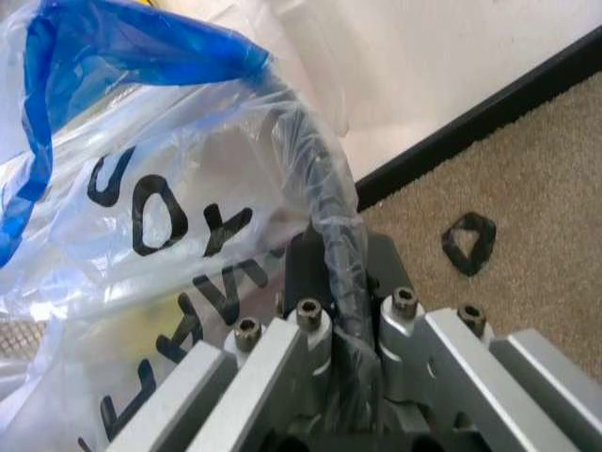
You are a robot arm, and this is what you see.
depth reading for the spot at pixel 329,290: 9.6 cm.
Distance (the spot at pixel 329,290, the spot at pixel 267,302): 4.0 cm.
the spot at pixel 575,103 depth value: 39.5 cm.
